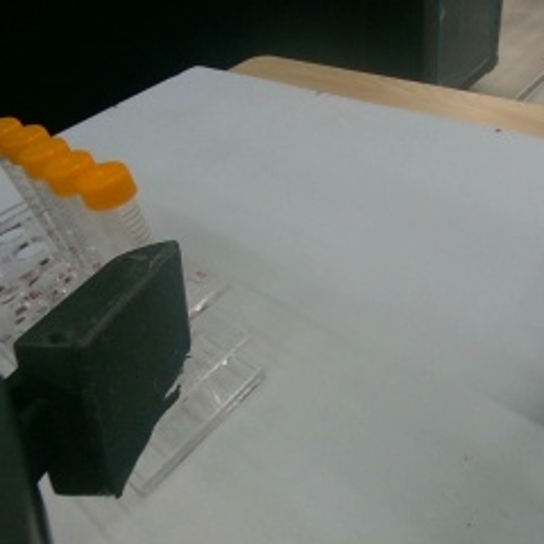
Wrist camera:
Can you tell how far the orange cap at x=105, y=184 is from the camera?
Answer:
about 19.0 centimeters
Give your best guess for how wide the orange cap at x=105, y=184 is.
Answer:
about 2.1 centimeters
